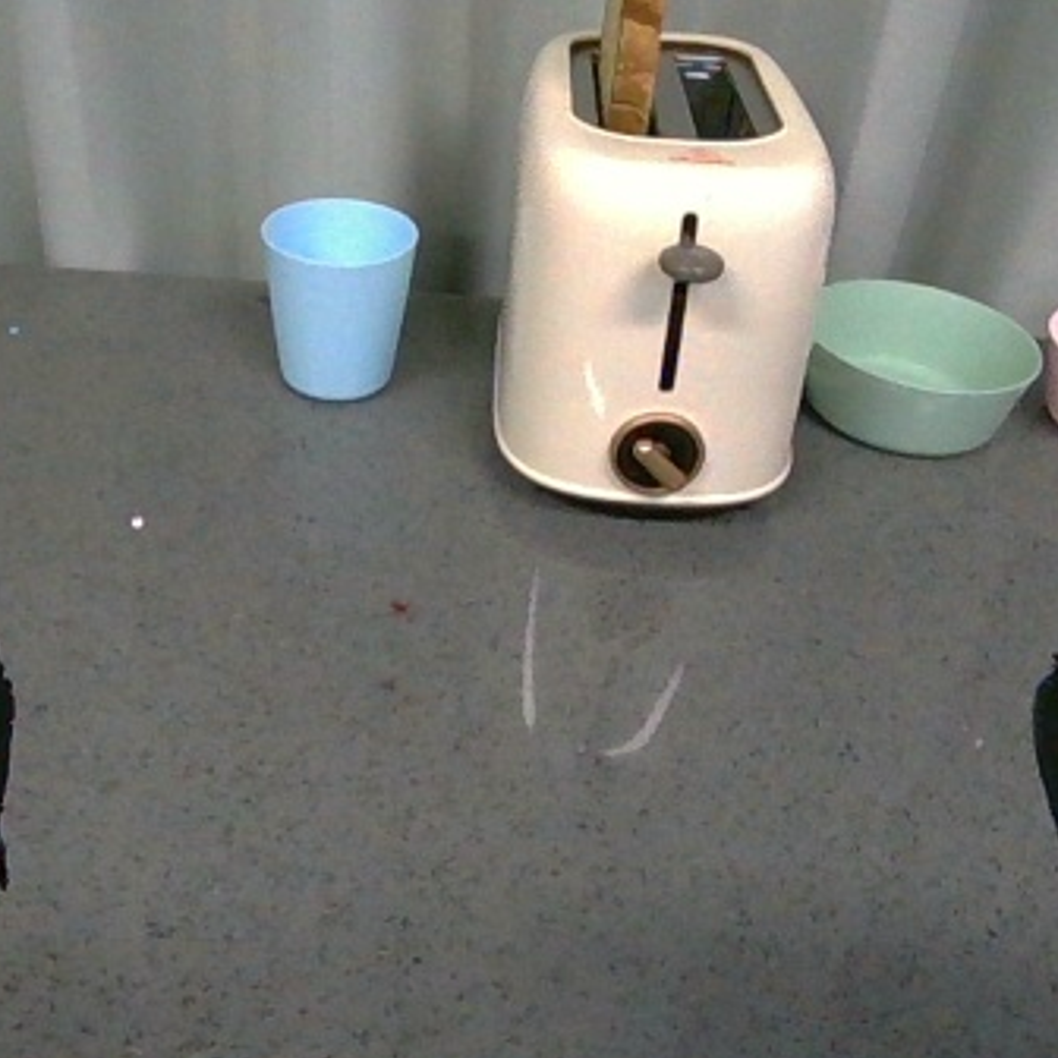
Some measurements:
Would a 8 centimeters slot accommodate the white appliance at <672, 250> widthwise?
no
